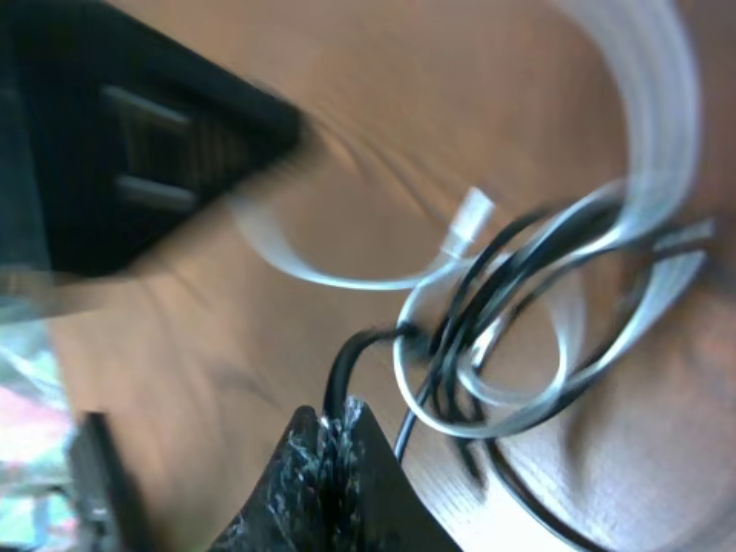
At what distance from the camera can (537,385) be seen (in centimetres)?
27.4

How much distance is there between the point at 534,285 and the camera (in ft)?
0.941

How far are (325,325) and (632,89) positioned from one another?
241 millimetres

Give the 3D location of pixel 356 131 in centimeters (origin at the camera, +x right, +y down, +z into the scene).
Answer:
(-1.0, -11.7, 40.1)

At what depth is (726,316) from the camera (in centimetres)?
23.3

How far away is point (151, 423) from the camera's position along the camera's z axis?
0.486 metres

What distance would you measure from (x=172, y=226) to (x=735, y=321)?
237mm

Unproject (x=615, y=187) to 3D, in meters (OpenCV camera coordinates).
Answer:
(0.129, -0.046, 0.273)

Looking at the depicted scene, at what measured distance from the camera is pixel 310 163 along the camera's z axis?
426 millimetres

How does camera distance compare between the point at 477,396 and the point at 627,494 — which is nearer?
the point at 627,494

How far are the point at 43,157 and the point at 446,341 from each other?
247mm

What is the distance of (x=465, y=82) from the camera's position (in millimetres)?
348

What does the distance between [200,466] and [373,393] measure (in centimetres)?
19.7

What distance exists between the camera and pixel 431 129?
1.167ft

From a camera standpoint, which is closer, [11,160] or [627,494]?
[11,160]

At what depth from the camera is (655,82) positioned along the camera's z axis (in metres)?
0.274

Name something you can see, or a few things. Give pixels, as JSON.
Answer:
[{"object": "black cable", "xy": [350, 353]}]
